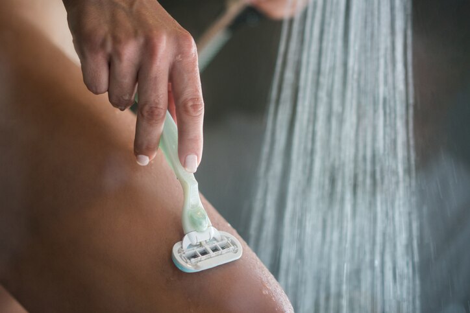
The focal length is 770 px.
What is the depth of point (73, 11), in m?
0.516
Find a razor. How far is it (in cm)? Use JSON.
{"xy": [195, 218], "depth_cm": 49.9}
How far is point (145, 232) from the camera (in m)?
0.501
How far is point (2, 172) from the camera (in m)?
0.512
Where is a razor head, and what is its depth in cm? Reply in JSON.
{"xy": [207, 253], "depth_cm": 49.6}
